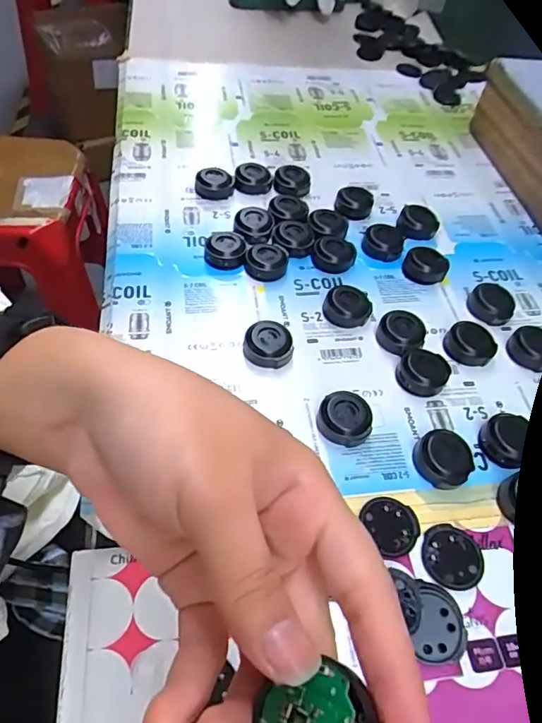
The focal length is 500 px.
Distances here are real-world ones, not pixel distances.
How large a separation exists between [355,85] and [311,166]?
0.17m

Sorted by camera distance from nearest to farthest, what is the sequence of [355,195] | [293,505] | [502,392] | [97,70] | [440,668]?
[293,505] → [440,668] → [502,392] → [355,195] → [97,70]

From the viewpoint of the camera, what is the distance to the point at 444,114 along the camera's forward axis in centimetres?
51.8

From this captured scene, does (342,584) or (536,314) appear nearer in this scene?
(342,584)

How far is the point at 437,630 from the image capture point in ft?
0.73

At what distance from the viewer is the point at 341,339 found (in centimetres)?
32.6

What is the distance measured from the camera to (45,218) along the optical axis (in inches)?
32.54

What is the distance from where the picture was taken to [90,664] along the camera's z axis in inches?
8.17

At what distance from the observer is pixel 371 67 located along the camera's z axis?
1.901 feet

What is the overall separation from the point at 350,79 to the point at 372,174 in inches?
6.65

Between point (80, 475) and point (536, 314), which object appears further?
point (536, 314)

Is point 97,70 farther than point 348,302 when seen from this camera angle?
Yes

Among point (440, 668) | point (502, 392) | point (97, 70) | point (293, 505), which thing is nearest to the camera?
point (293, 505)

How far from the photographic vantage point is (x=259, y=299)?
1.129 ft

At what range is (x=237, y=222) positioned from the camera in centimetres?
37.6

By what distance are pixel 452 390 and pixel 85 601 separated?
0.23 metres

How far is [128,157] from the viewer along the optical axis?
426 millimetres

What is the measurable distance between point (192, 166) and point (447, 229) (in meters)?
0.21

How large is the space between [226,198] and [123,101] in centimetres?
18.0

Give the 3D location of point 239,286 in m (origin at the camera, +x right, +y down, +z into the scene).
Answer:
(-0.022, -0.052, 0.346)

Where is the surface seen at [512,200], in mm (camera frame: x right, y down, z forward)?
(209, -140, 434)

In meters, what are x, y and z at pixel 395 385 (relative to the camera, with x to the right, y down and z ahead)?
(0.076, 0.014, 0.304)

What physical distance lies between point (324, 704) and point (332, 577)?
2.9 centimetres
